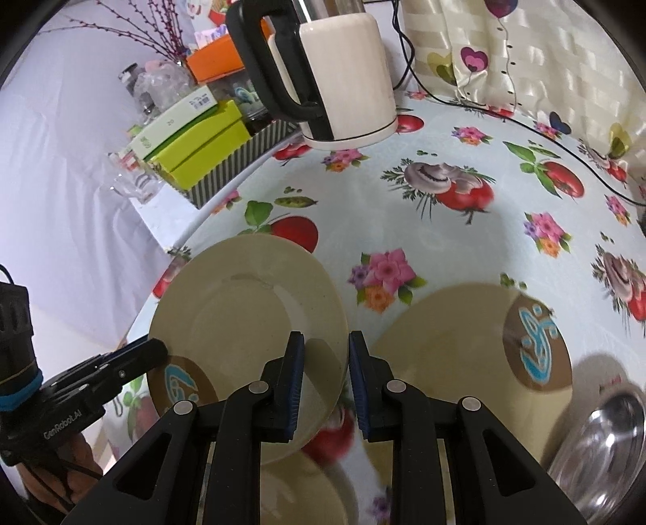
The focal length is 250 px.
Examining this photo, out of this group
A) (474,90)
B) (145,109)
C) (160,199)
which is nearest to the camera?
(474,90)

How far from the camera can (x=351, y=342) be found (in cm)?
11.2

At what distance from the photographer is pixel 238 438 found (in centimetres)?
5.4

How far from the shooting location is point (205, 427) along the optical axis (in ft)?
0.20

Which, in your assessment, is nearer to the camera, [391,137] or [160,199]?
[391,137]

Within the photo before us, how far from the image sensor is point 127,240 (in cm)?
79.3

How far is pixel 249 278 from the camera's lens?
0.15 meters

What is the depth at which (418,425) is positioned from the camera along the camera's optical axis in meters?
0.06

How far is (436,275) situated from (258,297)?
13.2cm

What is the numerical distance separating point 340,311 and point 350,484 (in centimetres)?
12.2

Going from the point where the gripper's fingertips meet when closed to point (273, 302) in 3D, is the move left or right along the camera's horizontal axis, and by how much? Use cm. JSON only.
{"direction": "left", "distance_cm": 3.0}

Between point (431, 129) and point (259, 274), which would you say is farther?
point (431, 129)

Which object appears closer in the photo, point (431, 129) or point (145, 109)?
point (431, 129)

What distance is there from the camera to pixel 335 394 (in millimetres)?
111

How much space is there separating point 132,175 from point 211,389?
58.7 centimetres

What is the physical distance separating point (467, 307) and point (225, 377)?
16.4 centimetres

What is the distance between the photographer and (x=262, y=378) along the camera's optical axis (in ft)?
0.28

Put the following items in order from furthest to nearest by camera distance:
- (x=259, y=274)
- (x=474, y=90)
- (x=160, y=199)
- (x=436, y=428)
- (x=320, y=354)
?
(x=160, y=199) > (x=474, y=90) > (x=259, y=274) > (x=320, y=354) > (x=436, y=428)

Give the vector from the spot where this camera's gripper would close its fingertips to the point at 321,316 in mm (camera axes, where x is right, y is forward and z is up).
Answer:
(-2, 0, 15)

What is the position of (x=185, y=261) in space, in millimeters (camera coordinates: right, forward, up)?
(-174, 281, 17)

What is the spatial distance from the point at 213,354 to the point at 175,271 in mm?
184

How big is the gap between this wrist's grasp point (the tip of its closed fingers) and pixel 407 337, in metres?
0.06

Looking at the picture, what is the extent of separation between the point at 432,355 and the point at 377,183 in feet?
0.60

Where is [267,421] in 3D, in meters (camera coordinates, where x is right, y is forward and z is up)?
(-0.017, 0.065, -0.045)

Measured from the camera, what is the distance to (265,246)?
0.502 ft

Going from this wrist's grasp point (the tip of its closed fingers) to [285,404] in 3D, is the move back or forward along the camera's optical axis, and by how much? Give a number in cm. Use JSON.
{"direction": "back", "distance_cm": 5.8}

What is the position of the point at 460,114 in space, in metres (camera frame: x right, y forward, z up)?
(0.219, 0.287, 0.254)
